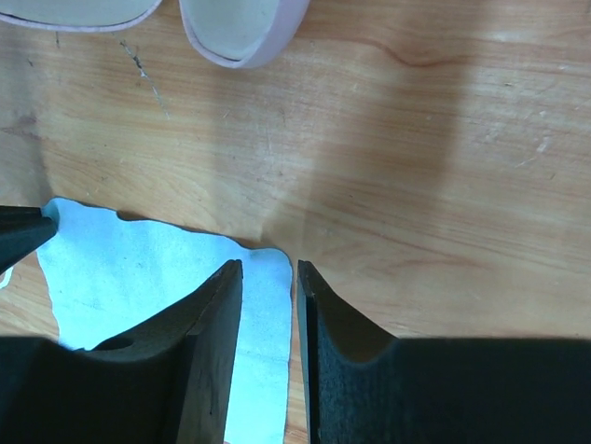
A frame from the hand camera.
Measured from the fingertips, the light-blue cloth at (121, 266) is 3.3 inches away.
